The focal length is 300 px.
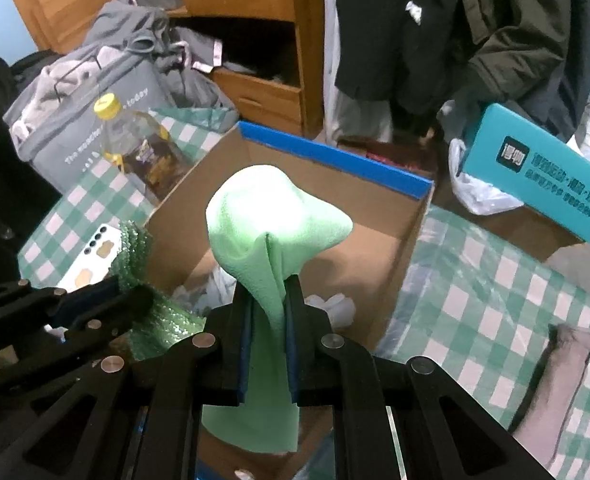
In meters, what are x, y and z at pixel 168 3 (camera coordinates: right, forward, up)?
(-0.417, 0.700, 0.802)

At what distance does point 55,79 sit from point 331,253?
60.2 centimetres

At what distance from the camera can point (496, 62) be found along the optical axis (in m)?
0.312

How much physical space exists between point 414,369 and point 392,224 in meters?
0.270

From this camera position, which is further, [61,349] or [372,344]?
[372,344]

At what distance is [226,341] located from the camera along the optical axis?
83mm

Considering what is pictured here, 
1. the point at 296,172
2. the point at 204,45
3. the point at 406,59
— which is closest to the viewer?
the point at 296,172

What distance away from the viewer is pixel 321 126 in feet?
2.871

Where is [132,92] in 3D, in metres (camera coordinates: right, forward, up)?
(-0.330, 0.483, 0.298)

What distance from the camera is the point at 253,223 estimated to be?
12.2cm

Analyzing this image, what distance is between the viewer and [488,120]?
37.2 centimetres

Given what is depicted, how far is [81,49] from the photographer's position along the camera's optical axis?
0.502m

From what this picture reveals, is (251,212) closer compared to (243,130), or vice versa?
(251,212)

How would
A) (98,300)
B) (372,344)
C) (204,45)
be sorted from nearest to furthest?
(98,300) → (372,344) → (204,45)

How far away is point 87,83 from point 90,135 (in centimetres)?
10.6

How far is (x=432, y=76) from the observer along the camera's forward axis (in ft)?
1.406

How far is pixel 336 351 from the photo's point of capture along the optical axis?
78 millimetres

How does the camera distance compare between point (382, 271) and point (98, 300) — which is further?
point (382, 271)

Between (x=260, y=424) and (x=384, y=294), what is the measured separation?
217 millimetres

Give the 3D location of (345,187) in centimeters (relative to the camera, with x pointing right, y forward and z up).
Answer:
(5.5, 31.5, 5.7)

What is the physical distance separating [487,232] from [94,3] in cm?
130.1

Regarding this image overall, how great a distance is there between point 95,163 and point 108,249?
202 millimetres

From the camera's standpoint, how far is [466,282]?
0.310 meters
